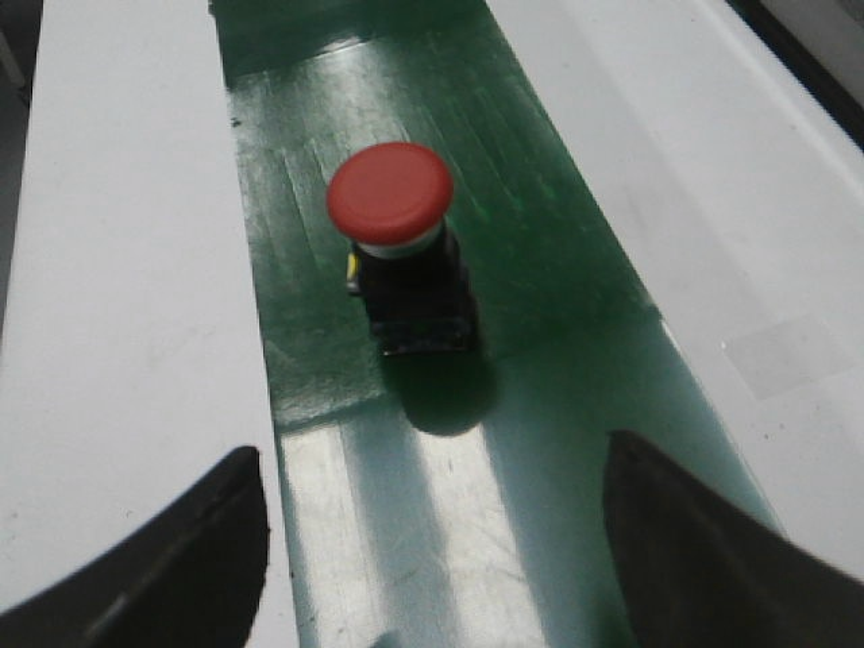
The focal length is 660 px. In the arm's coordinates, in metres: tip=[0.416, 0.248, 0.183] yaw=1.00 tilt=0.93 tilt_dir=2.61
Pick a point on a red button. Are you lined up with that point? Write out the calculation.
Red button: at (392, 192)
Where the gripper would land if lowered vertically: (465, 595)
Error right in the image ≈ -0.013 m
Error up in the image ≈ 0.091 m
Image right, in the arm's axes = (cos(yaw), sin(yaw)) = (cos(1.00), sin(1.00)) = (0.540, 0.841)
Image up, in the arm's axes = (-sin(yaw), cos(yaw)) = (-0.841, 0.540)
Move = error right × image right + error up × image up = -0.013 × (0.540, 0.841) + 0.091 × (-0.841, 0.540) = (-0.084, 0.038) m
New position = tip + move = (0.416, 0.248) + (-0.084, 0.038) = (0.332, 0.286) m
Distance to move = √((-0.084)² + 0.038²) = 0.092 m
Lined up (within 0.02 m)? 0.092 ≥ 0.02, so no
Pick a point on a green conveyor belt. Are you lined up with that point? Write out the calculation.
Green conveyor belt: at (442, 473)
Where the gripper would land if lowered vertically: (465, 595)
Error right in the image ≈ -0.006 m
Error up in the image ≈ 0.038 m
Image right, in the arm's axes = (cos(yaw), sin(yaw)) = (cos(1.00), sin(1.00)) = (0.540, 0.841)
Image up, in the arm's axes = (-sin(yaw), cos(yaw)) = (-0.841, 0.540)
Move = error right × image right + error up × image up = -0.006 × (0.540, 0.841) + 0.038 × (-0.841, 0.540) = (-0.035, 0.015) m
New position = tip + move = (0.416, 0.248) + (-0.035, 0.015) = (0.381, 0.263) m
Distance to move = √((-0.035)² + 0.015²) = 0.038 m
Lined up (within 0.02 m)? 0.038 ≥ 0.02, so no
